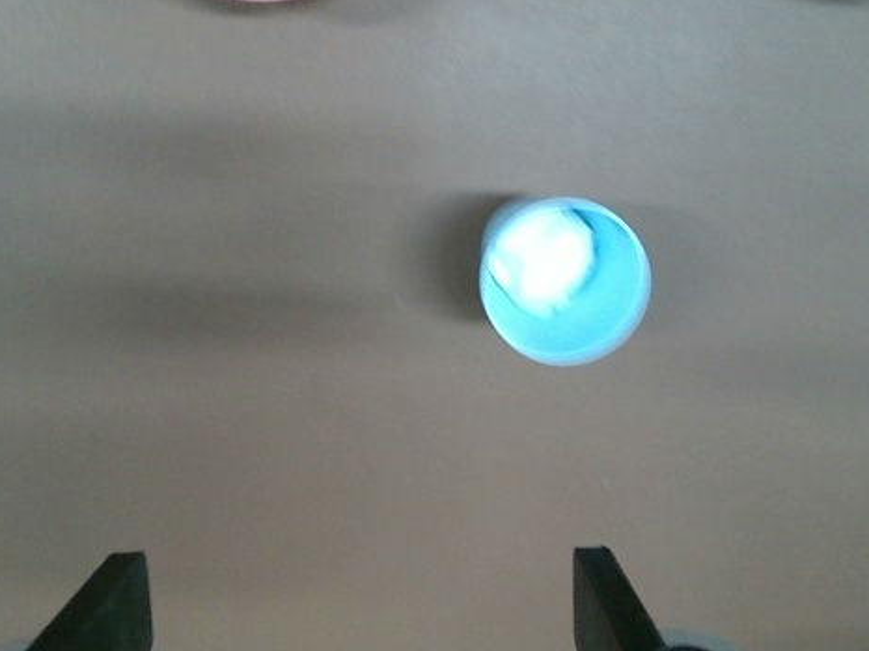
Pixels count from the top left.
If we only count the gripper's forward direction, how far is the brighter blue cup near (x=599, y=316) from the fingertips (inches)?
8.0
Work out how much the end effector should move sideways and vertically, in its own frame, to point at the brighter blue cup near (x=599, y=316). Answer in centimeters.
right 10.8; up 2.6
